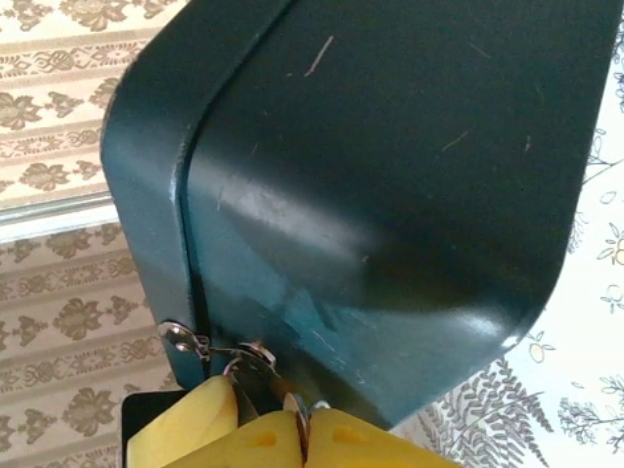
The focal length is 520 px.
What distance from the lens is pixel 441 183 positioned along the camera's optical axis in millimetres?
71

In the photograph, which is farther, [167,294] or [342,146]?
[167,294]

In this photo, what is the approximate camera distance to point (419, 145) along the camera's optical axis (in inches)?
2.93

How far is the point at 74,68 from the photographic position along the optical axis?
2.073 feet

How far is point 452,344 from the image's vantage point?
0.239 feet

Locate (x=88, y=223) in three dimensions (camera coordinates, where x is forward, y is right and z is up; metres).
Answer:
(0.848, -0.373, 0.017)

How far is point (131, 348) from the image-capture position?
30.22 inches

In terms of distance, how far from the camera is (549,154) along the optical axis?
7.5cm

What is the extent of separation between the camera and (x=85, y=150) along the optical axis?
76.1cm

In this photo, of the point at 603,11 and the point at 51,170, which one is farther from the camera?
the point at 51,170

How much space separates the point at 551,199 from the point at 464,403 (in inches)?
8.99

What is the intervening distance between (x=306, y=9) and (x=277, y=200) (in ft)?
0.116

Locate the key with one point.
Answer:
(293,401)

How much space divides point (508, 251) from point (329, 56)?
40 millimetres

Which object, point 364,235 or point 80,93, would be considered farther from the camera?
point 80,93

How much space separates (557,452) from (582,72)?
17.6cm

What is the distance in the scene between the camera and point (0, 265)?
798mm

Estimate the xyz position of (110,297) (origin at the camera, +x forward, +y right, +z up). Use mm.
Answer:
(800, -316, -100)
